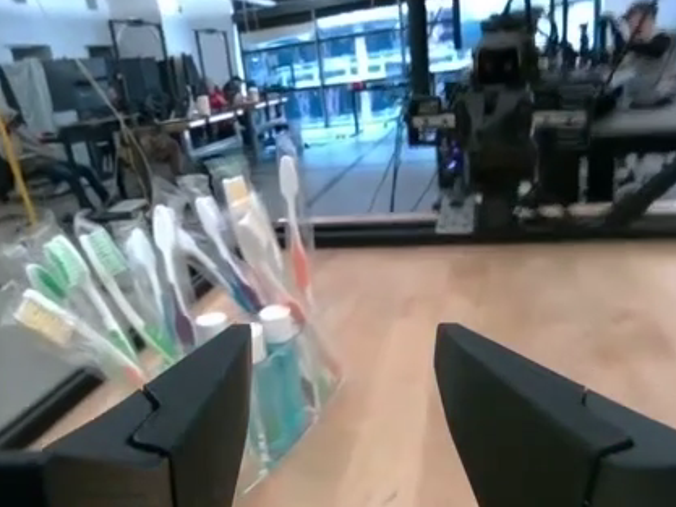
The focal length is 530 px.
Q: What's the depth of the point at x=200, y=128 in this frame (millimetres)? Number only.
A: 4929
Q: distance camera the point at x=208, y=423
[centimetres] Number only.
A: 7.2
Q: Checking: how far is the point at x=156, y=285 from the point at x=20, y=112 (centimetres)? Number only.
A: 490.4
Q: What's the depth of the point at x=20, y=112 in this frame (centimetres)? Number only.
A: 427.9
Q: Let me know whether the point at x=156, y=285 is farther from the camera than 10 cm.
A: Yes
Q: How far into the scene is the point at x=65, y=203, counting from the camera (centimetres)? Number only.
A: 469.8
